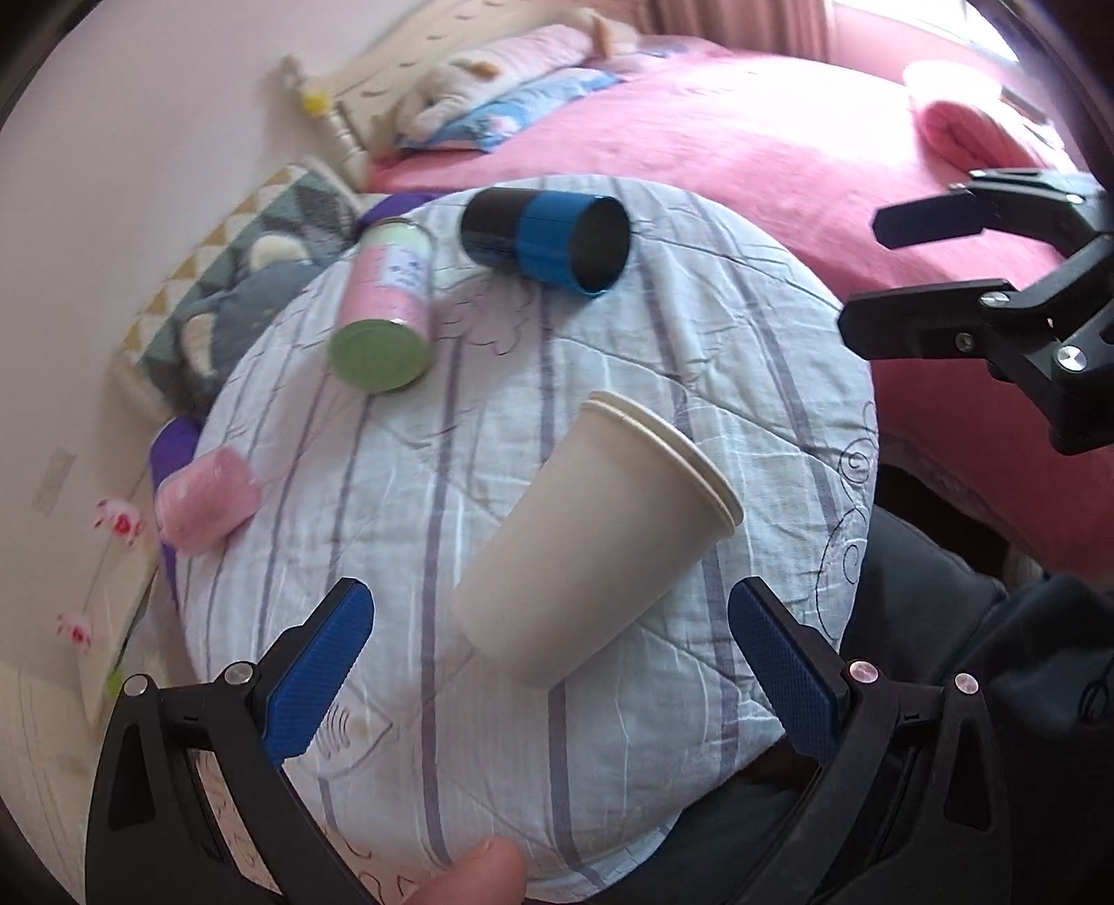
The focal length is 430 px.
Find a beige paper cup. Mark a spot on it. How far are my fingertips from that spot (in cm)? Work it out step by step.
Where the fingertips would meet: pixel (547, 569), depth ≈ 13.1 cm
Beige paper cup: pixel (617, 516), depth ≈ 12.2 cm
Ahead = object depth − fingertip depth = 12.2 − 13.1 = -0.9 cm
Right of the fingertips ≈ 2.0 cm
Down from the fingertips ≈ -1.8 cm
Straight-line distance = √(ahead² + right² + down²) = √((-0.9)² + 2.0² + (-1.8)²) = 2.8 cm
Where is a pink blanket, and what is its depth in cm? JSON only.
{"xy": [802, 145], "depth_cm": 56.0}
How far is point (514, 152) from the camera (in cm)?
78.5
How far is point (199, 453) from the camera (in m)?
0.328
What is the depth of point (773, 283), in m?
0.222
